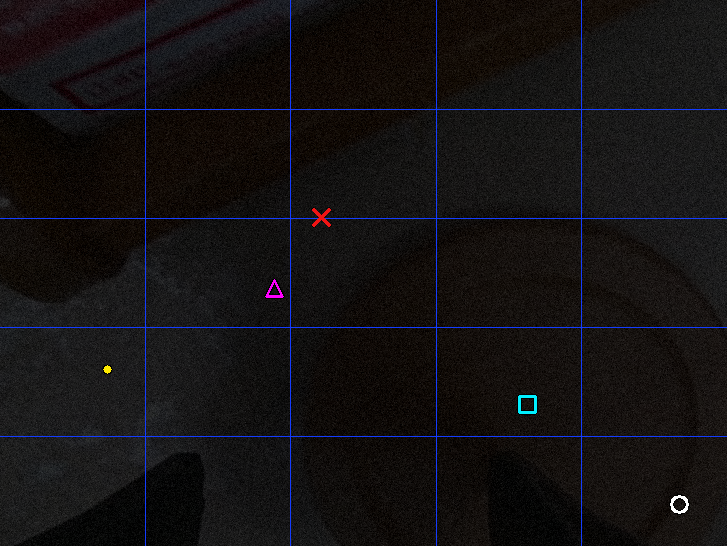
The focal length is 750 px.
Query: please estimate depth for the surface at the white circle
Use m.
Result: 0.151 m
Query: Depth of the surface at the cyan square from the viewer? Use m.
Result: 0.149 m
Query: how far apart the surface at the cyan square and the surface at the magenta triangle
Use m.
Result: 0.056 m
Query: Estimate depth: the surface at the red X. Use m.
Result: 0.148 m
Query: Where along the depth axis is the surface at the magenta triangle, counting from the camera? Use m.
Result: 0.151 m
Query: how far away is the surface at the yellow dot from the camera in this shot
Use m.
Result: 0.156 m
